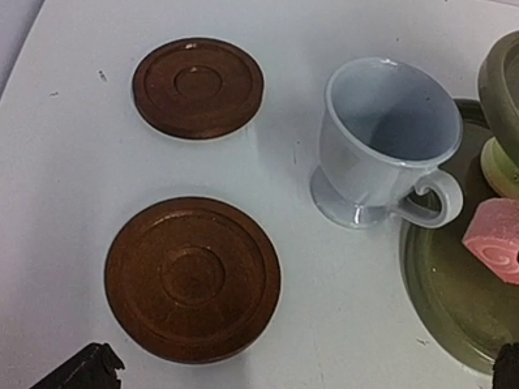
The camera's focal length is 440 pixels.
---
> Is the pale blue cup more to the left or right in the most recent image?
Right
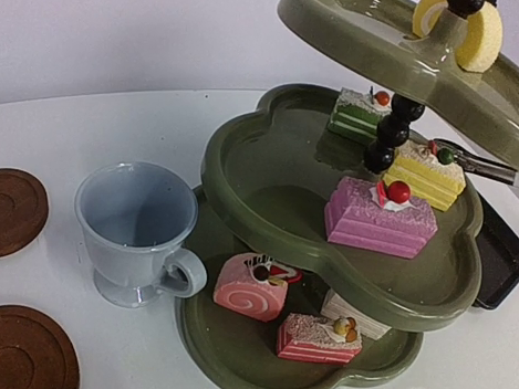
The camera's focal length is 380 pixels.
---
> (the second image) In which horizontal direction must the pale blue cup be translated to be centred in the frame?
Right
